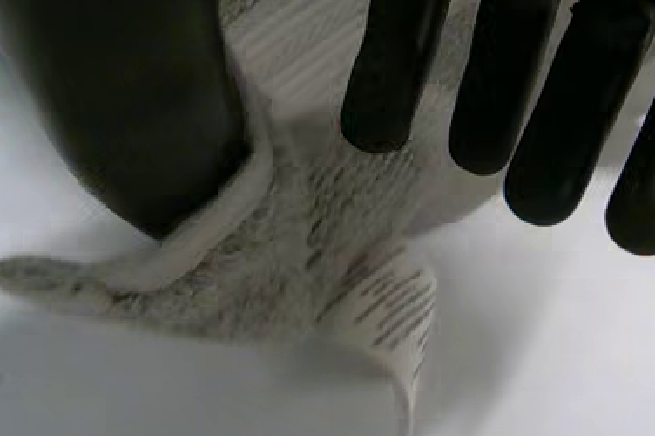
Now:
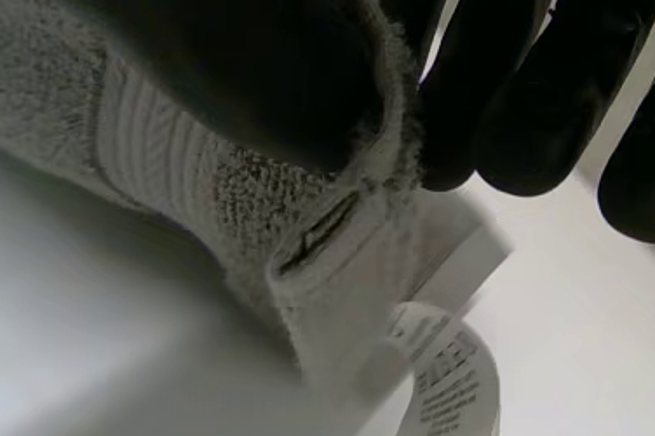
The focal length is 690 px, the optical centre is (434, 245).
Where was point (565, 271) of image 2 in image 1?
out of view
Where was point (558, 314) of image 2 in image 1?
out of view
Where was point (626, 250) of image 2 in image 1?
out of view
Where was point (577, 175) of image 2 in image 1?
out of view
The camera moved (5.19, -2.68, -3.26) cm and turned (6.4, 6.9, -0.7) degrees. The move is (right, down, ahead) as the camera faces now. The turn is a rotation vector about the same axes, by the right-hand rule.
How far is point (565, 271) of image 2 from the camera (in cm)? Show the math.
Same point in image 1: out of view, so can't triangulate
Depth by eye: about 51.2 cm
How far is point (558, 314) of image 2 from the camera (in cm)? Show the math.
Same point in image 1: out of view, so can't triangulate
Depth by eye: about 45.7 cm
